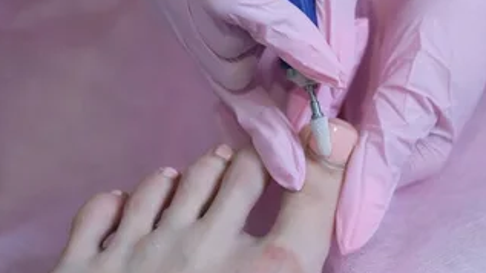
Give me the width of the drill bit at (316, 114), please. Tell me briefly.
From the image, the width of the drill bit at (316, 114) is estimated at 0.5cm.

How much distance separates the camera from the drill bit at (316, 114)? Tell me briefly.
The camera is separated from the drill bit at (316, 114) by 42.1cm.

